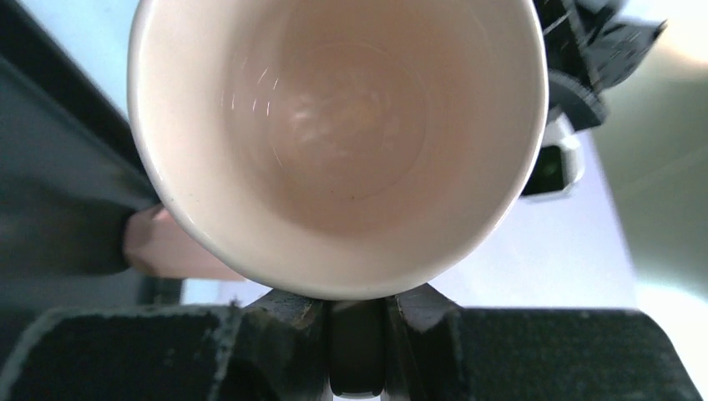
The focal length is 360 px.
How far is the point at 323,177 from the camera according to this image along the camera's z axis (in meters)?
0.135

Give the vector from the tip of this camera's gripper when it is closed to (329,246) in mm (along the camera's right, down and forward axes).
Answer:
(-8, -4, -43)

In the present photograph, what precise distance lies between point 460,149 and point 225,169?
2.83 inches

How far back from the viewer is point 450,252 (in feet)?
0.290

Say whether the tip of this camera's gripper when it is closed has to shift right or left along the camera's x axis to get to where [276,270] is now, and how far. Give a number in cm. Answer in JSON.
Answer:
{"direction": "left", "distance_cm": 1.9}

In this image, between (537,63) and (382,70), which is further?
(382,70)

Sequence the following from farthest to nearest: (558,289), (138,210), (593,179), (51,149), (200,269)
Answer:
(593,179) > (558,289) > (138,210) > (200,269) > (51,149)

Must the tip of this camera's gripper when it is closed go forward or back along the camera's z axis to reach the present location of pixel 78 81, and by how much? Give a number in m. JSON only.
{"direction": "forward", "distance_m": 0.080}

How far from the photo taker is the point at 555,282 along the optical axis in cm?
77.4

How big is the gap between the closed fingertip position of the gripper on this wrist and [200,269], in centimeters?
23.5

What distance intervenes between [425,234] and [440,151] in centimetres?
3.5

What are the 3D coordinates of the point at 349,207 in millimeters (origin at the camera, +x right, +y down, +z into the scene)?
(-3, 2, 130)

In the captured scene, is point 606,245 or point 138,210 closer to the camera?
point 138,210

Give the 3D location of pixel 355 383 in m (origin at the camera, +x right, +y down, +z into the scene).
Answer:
(0.000, 0.049, 0.096)

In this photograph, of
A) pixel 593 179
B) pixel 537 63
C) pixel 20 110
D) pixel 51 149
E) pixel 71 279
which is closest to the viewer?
pixel 537 63

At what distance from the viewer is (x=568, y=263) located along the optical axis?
79.4 cm

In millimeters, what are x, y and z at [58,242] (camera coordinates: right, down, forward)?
(-205, 28, 244)

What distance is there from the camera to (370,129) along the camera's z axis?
13.6cm

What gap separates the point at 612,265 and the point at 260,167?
3.082 ft

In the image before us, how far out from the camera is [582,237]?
2.699ft

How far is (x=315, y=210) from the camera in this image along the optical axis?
0.410 ft

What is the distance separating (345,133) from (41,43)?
0.193 metres

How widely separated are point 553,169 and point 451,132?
21.4 cm

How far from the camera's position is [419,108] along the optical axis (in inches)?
5.07

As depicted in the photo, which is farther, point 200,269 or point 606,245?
point 606,245

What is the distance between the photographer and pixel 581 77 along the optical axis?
22.6cm

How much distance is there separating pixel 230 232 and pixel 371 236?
1.68 inches
